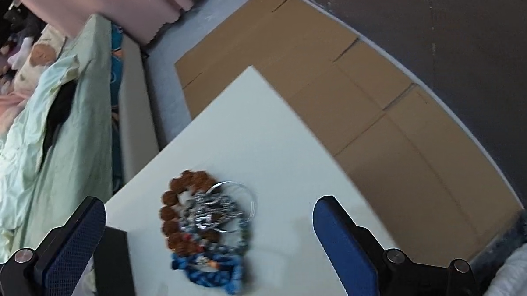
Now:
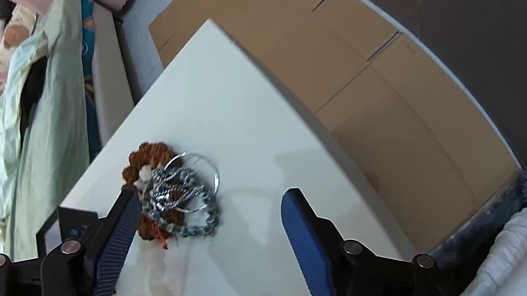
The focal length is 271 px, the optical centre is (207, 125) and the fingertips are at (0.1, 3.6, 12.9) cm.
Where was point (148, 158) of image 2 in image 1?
[188, 185]
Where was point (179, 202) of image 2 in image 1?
[217, 223]
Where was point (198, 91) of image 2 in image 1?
[240, 128]
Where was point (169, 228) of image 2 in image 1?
[202, 243]
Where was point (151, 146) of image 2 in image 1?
[193, 174]
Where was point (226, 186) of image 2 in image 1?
[261, 214]
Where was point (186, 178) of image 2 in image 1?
[226, 204]
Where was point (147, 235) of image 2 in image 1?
[184, 252]
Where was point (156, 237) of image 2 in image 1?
[193, 253]
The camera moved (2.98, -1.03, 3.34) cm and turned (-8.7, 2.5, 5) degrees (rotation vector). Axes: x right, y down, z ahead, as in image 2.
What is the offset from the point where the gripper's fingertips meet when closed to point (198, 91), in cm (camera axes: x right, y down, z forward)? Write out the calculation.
Match in image 1: (240, 128)
Lens distortion: small
With the camera's turn undone = (240, 128) rotated by (8.7, -2.5, -5) degrees = (227, 84)
Disparity in x = 227 - 198 = 29 px
Pixels from centre = 227 - 207 = 20 px
Depth = (focal length * move right - pixels from centre * move ahead) / disparity = (271 * 2.98 - 20 * 3.34) / 29 = (807.58 - 66.8) / 29 = 740.78 / 29 = 25.5 cm
Right of the camera = (x - centre x) * depth / focal length = (198 - 207) * 25.5 / 271 = -0.8 cm
Down from the camera = (y - centre y) * depth / focal length = (91 - 125) * 25.5 / 271 = -3.2 cm
Offset = (right, down, depth) - fingertips = (-0.8, -3.2, 25.5) - (0.1, 3.6, 12.9) = (-0.9, -6.8, 12.6) cm
Between the fingers? no
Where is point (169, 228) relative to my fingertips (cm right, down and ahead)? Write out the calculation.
Match in image 1: (202, 243)
Lens distortion: too large to triangulate
Depth: about 21.4 cm
Right of the camera: about -3.2 cm
Down from the camera: about 8.7 cm
Offset = (right, down, depth) - fingertips = (-3.2, 8.7, 21.4) - (0.1, 3.6, 12.9) = (-3.3, 5.1, 8.5) cm
Between the fingers? no
